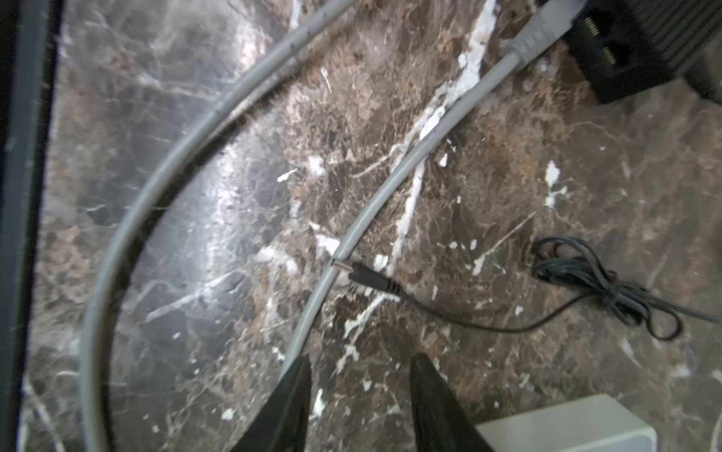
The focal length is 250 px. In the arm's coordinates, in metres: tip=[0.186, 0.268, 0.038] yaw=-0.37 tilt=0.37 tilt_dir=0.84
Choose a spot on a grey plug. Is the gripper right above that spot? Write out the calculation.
Grey plug: pixel (537, 33)
Where the gripper would land: (350, 325)
Gap right in the picture: about 0.074 m
Gap up in the picture: about 0.120 m
Picture right, in the arm's axes = (cos(yaw), sin(yaw)) = (cos(-0.37), sin(-0.37)) = (0.932, -0.362)
Picture up, in the arm's axes = (-sin(yaw), cos(yaw)) = (0.362, 0.932)
Move = gap right * picture right + gap up * picture up = 0.074 * (0.932, -0.362) + 0.120 * (0.362, 0.932) = (0.112, 0.085) m
Target = tip + move = (0.186, 0.268) + (0.112, 0.085) = (0.298, 0.353) m
Distance to move = sqrt(0.112^2 + 0.085^2) = 0.141 m
Lined up (within 0.02 m)? 0.141 >= 0.02, so no
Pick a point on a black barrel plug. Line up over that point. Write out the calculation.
Black barrel plug: pixel (369, 276)
Where the gripper would land: (350, 325)
Gap right in the picture: about 0.009 m
Gap up in the picture: about 0.024 m
Picture right, in the arm's axes = (cos(yaw), sin(yaw)) = (cos(-0.37), sin(-0.37)) = (0.932, -0.362)
Picture up, in the arm's axes = (-sin(yaw), cos(yaw)) = (0.362, 0.932)
Move = gap right * picture right + gap up * picture up = 0.009 * (0.932, -0.362) + 0.024 * (0.362, 0.932) = (0.017, 0.019) m
Target = tip + move = (0.186, 0.268) + (0.017, 0.019) = (0.203, 0.287) m
Distance to move = sqrt(0.017^2 + 0.019^2) = 0.025 m
Lined up to begin with (within 0.02 m)? 0.025 >= 0.02, so no
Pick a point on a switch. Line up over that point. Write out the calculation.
Switch: pixel (625, 47)
Where the gripper would land: (350, 325)
Gap right in the picture: about 0.112 m
Gap up in the picture: about 0.116 m
Picture right, in the arm's axes = (cos(yaw), sin(yaw)) = (cos(-0.37), sin(-0.37)) = (0.932, -0.362)
Picture up, in the arm's axes = (-sin(yaw), cos(yaw)) = (0.362, 0.932)
Move = gap right * picture right + gap up * picture up = 0.112 * (0.932, -0.362) + 0.116 * (0.362, 0.932) = (0.146, 0.068) m
Target = tip + move = (0.186, 0.268) + (0.146, 0.068) = (0.332, 0.336) m
Distance to move = sqrt(0.146^2 + 0.068^2) = 0.161 m
Lined up to begin with (within 0.02 m)? 0.161 >= 0.02, so no
